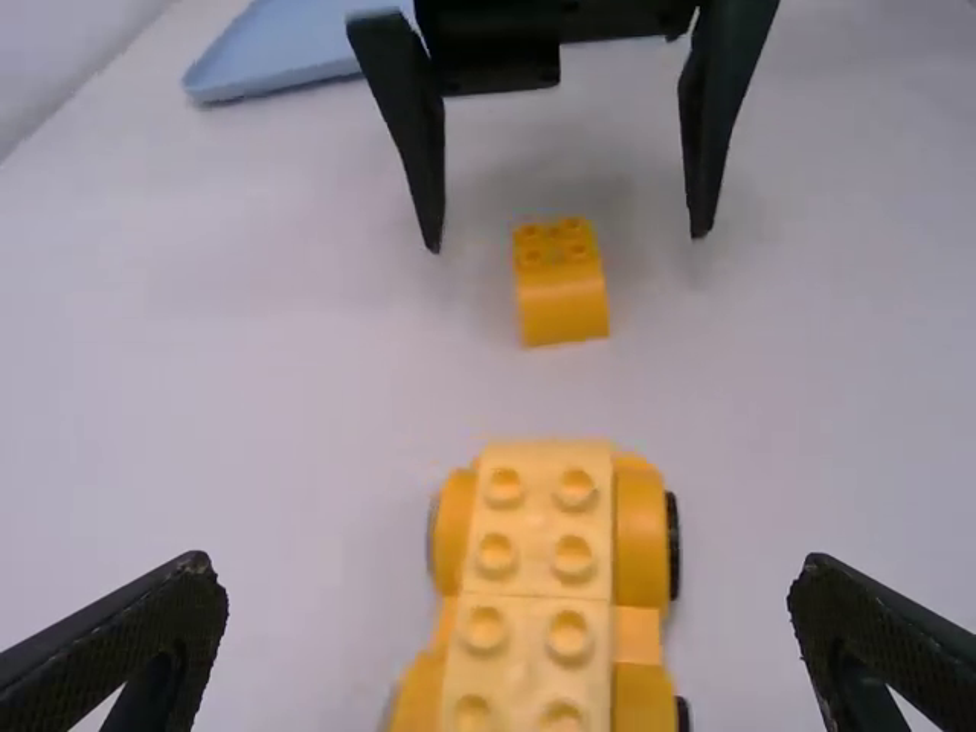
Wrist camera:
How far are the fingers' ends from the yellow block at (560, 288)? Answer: 5.3 inches.
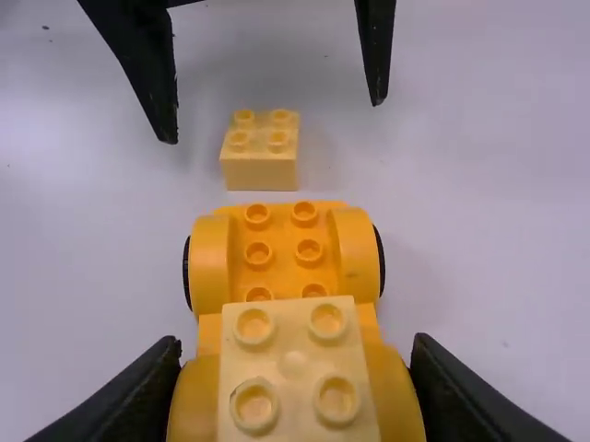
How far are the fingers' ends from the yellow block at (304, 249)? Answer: 1.4 inches.
